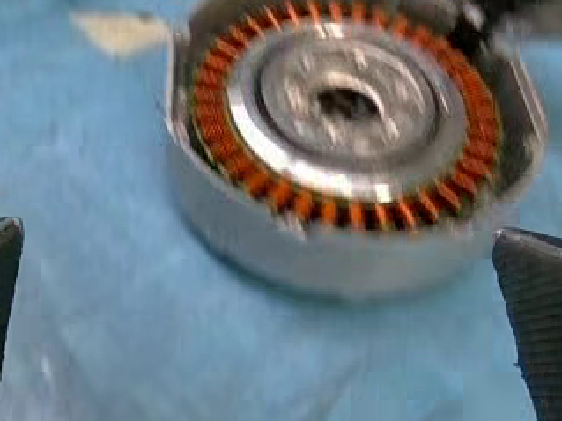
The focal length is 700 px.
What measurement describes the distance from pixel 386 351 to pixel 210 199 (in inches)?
2.12

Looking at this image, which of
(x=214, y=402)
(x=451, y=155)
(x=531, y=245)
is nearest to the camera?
(x=531, y=245)

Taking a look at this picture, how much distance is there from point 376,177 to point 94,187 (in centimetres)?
7.3

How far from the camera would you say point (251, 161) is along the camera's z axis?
0.556ft

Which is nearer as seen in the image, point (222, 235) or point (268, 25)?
point (222, 235)

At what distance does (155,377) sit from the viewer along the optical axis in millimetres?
155

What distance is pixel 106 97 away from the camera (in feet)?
0.668

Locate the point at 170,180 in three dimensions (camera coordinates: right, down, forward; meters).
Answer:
(-0.030, -0.008, 0.187)

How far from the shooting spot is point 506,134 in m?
0.189

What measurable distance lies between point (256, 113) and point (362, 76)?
0.030 m

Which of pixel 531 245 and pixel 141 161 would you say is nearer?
pixel 531 245

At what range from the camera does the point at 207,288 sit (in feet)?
0.557

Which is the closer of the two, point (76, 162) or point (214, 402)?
point (214, 402)

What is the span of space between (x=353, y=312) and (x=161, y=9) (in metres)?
0.124

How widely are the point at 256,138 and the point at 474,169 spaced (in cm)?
5.3

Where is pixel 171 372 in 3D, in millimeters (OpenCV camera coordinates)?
(-25, 36, 156)

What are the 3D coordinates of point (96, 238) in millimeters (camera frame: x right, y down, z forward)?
(-47, 7, 172)

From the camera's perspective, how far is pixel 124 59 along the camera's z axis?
0.705 feet

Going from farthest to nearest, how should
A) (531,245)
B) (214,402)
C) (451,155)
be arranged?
(451,155), (214,402), (531,245)

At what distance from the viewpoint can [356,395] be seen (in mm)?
161

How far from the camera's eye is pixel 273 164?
16.9cm

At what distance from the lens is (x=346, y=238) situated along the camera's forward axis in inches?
6.41

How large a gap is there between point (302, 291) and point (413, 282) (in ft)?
0.086
